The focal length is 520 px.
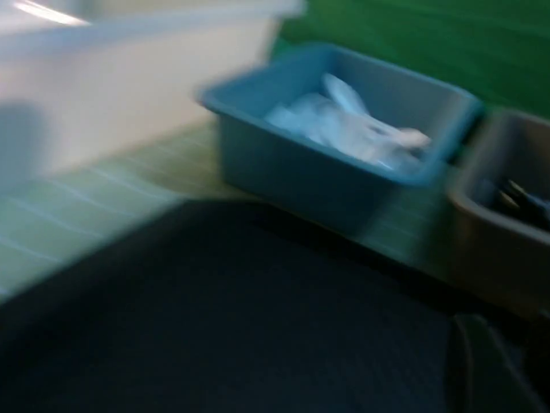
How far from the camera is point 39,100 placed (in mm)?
405

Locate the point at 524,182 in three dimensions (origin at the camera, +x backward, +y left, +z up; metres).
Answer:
(-0.549, -0.272, 0.027)

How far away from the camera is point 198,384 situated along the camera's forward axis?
0.293m

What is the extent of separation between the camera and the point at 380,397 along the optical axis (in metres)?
0.299

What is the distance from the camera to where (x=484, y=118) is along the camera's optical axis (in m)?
0.581

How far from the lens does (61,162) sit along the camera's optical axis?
45.1 cm

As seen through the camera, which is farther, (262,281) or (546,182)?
(546,182)

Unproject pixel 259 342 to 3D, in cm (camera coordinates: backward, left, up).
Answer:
(-32.4, 0.9, -8.5)

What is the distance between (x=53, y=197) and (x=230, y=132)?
149mm

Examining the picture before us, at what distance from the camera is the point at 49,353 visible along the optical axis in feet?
0.981

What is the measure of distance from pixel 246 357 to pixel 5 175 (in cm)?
23.8

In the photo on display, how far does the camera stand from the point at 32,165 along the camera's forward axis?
16.86 inches

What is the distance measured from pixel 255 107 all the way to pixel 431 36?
219 mm

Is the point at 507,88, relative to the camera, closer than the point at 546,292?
No

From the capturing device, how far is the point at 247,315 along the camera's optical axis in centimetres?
34.4

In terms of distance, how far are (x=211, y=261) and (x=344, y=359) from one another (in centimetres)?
12.4

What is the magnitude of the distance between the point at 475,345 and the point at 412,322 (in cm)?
27.5

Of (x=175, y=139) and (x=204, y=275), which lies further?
(x=175, y=139)

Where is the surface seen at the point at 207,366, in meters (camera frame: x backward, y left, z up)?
(-0.304, 0.039, -0.092)

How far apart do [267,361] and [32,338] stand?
0.133m

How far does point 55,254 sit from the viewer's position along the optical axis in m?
0.372
